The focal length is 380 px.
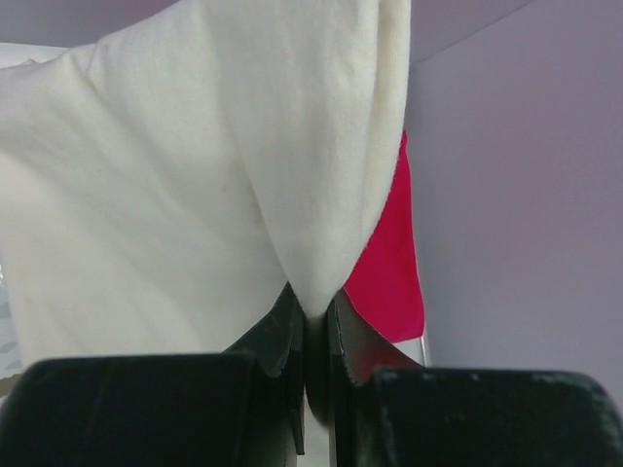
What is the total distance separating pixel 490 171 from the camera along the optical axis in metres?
0.366

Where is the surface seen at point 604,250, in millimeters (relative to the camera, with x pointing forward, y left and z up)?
(296, -223, -9)

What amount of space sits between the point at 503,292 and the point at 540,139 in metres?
0.146

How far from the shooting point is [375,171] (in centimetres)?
14.1

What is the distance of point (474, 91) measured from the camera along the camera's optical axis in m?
0.368

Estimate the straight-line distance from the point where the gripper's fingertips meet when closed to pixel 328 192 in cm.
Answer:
3.7

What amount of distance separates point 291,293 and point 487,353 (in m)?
0.348

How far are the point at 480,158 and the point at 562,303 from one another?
151 millimetres

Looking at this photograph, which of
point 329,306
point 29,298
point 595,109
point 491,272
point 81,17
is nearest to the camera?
point 329,306

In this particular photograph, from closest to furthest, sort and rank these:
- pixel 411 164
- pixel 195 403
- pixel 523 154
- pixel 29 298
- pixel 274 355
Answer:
pixel 195 403, pixel 274 355, pixel 29 298, pixel 523 154, pixel 411 164

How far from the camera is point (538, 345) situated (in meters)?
0.351

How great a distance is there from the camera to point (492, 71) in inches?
13.76

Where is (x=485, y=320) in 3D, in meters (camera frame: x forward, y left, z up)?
(0.394, -0.172, -0.084)

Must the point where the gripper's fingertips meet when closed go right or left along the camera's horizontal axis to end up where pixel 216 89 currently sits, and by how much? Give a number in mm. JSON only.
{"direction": "left", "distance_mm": 48}

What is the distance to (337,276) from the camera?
0.412ft

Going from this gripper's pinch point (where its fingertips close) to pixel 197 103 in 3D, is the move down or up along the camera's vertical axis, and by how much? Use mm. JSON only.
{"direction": "up", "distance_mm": 84}

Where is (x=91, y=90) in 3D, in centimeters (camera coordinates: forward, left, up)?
(18.1, 10.9, 7.1)

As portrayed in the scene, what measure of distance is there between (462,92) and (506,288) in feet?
0.648

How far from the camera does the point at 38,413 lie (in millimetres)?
30

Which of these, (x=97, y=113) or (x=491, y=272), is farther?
(x=491, y=272)

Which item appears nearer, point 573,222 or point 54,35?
point 54,35

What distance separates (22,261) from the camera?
0.172 m

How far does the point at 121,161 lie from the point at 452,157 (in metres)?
0.319

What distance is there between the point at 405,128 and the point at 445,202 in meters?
0.100

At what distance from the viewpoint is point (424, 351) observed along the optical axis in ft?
1.449

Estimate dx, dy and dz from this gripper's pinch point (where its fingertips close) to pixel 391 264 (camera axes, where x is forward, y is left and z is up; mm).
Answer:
(202, -68, -5)
